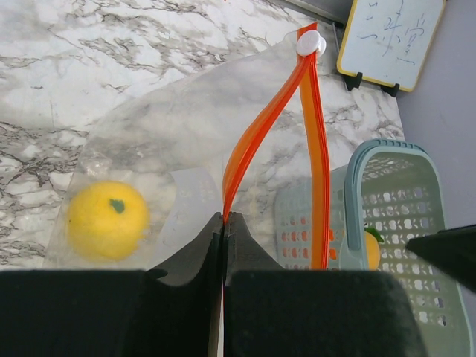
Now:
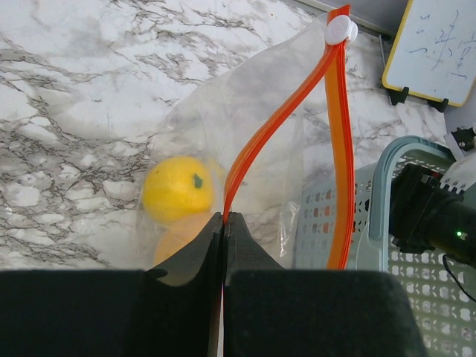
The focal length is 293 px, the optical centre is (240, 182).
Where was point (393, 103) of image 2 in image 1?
[349, 89]
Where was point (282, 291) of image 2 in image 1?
on the gripper
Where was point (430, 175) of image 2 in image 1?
moved
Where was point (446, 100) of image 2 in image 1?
[397, 85]
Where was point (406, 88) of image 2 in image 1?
[360, 74]
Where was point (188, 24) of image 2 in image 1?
[136, 7]
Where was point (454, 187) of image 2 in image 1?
moved
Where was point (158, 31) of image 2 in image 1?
[103, 14]
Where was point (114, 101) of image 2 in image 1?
[58, 88]
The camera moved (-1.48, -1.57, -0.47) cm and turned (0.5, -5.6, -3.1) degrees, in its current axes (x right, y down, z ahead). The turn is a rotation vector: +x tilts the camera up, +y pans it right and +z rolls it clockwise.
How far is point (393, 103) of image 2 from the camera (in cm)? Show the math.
Same point in image 1: (349, 89)
Lens distortion: small
Corrected for the turn = (349, 89) rotated by (-0.5, 5.6, 3.1) degrees = (388, 95)
Parallax in y = 95 - 103 = -8 px, too small to triangulate
Depth by eye ≈ 59.2 cm
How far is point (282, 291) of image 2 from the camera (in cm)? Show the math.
Same point in image 1: it moves with the camera, so can't triangulate
Depth by eye ≈ 3.2 cm
